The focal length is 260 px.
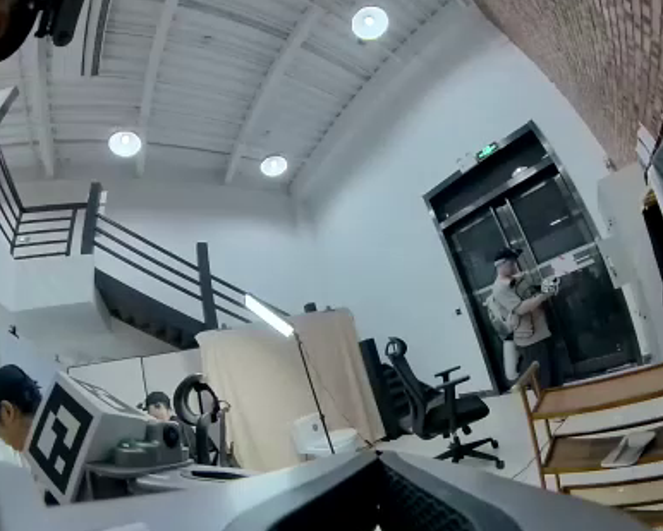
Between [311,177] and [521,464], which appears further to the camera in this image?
[311,177]

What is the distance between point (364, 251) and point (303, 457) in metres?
3.528

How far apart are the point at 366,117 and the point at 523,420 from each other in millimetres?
5375

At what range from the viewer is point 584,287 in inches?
83.75

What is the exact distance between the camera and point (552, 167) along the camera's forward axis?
8.174ft

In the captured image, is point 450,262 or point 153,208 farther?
point 153,208

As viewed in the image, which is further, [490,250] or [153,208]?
[153,208]

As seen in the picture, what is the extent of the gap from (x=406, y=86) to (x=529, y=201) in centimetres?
299.8

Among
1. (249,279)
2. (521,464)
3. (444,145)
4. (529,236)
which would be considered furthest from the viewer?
(249,279)

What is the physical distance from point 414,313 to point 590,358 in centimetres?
255.9

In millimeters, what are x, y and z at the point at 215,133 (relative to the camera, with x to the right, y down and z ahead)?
(-2298, -2628, 5020)

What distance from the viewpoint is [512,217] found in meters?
2.961

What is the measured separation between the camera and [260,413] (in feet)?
7.945

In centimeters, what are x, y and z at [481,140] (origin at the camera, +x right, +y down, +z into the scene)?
(195.9, -183.5, 317.7)

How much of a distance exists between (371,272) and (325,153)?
2.802 m

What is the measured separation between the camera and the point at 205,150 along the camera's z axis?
17.223 ft

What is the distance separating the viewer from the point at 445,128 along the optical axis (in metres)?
3.627

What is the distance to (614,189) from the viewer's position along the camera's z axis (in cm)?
137.0

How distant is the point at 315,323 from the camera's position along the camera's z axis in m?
3.141

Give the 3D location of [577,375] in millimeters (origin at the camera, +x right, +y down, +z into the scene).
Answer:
(2860, 1157, 1996)

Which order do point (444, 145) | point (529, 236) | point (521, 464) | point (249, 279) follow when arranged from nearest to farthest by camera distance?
point (521, 464), point (529, 236), point (444, 145), point (249, 279)

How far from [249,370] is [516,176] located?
393.4cm

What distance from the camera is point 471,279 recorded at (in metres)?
3.368
